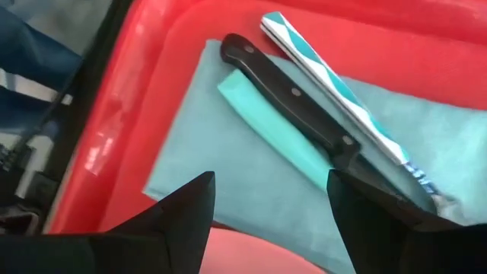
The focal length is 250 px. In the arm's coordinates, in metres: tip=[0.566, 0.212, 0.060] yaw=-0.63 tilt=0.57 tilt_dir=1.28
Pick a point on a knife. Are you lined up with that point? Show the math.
Knife: pixel (281, 91)
Where the gripper would land: (280, 180)
Gap right in the image ≈ 0.003 m
Gap up in the image ≈ 0.053 m
Image right, in the arm's axes = (cos(yaw), sin(yaw)) = (cos(-0.63), sin(-0.63)) = (0.808, -0.589)
Image up, in the arm's axes = (-sin(yaw), cos(yaw)) = (0.589, 0.808)
Move = gap right × image right + gap up × image up = 0.003 × (0.808, -0.589) + 0.053 × (0.589, 0.808) = (0.034, 0.041) m
Target = tip + move = (0.566, 0.212) + (0.034, 0.041) = (0.600, 0.253) m
Length of the move = √(0.034² + 0.041²) = 0.053 m
Lined up (within 0.02 m)? 0.053 ≥ 0.02, so no
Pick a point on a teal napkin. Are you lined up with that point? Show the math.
Teal napkin: pixel (272, 205)
Where the gripper would land: (280, 180)
Gap right in the image ≈ -0.004 m
Gap up in the image ≈ -0.014 m
Image right, in the arm's axes = (cos(yaw), sin(yaw)) = (cos(-0.63), sin(-0.63)) = (0.808, -0.589)
Image up, in the arm's axes = (-sin(yaw), cos(yaw)) = (0.589, 0.808)
Move = gap right × image right + gap up × image up = -0.004 × (0.808, -0.589) + (-0.014) × (0.589, 0.808) = (-0.011, -0.009) m
Target = tip + move = (0.566, 0.212) + (-0.011, -0.009) = (0.555, 0.203) m
Length of the move = √((-0.011)² + (-0.009)²) = 0.014 m
Lined up (within 0.02 m)? 0.014 < 0.02, so yes
